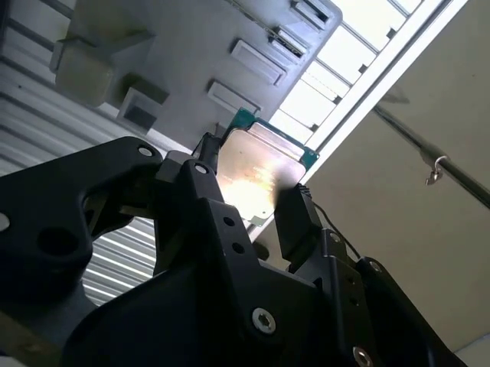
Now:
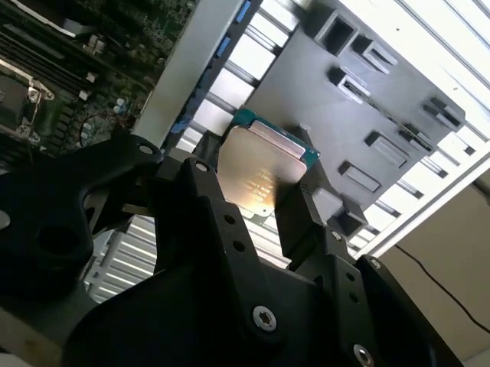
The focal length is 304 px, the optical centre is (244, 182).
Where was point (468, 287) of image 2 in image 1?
[448, 278]
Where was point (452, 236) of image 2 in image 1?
[429, 223]
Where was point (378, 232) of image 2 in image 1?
hidden
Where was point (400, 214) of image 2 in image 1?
hidden
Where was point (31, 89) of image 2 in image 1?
out of view
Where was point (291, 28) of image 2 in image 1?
out of view
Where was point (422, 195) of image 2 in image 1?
[317, 127]
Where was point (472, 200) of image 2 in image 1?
[447, 184]
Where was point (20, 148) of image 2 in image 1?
out of view
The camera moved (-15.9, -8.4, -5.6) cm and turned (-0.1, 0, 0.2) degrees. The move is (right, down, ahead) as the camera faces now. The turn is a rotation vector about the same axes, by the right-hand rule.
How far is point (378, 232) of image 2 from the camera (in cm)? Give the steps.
In image 1: hidden, so can't triangulate
Depth ≈ 44.7 cm
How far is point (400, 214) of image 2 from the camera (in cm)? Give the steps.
In image 1: hidden, so can't triangulate
Depth ≈ 42.9 cm
